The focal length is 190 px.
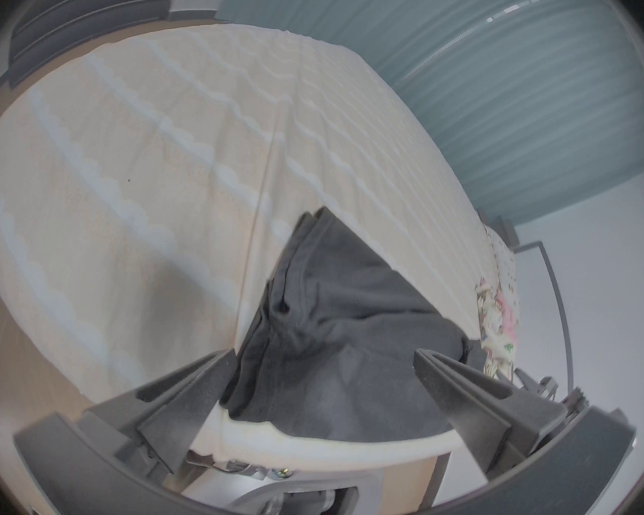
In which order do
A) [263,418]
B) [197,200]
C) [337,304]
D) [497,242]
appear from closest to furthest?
[263,418] → [197,200] → [337,304] → [497,242]

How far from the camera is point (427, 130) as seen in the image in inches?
46.73

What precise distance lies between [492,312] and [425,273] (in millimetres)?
414

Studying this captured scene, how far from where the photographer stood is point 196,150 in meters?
0.134

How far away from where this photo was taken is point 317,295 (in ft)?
0.520

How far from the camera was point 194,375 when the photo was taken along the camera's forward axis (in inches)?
2.37

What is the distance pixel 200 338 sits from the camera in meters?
0.105

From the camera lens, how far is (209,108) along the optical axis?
15.1 cm

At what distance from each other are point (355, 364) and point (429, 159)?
797mm

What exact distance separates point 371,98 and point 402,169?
0.310m

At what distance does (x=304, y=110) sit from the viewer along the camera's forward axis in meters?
0.245

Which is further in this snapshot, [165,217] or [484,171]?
[484,171]

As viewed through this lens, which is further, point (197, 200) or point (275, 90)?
point (275, 90)

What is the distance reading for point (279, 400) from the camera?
0.109m

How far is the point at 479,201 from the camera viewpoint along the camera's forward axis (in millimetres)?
1467

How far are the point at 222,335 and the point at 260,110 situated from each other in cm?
24.2

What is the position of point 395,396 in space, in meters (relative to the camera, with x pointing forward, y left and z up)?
(0.177, -0.081, -0.154)

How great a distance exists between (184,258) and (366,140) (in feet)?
1.175

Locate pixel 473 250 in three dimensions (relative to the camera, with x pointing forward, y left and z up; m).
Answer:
(0.691, -0.645, 0.032)

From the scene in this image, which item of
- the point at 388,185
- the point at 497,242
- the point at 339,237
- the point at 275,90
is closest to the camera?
the point at 339,237

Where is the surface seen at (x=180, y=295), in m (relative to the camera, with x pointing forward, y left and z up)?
(0.105, 0.090, -0.024)

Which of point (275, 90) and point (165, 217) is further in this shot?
point (275, 90)

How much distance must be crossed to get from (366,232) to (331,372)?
0.166 m
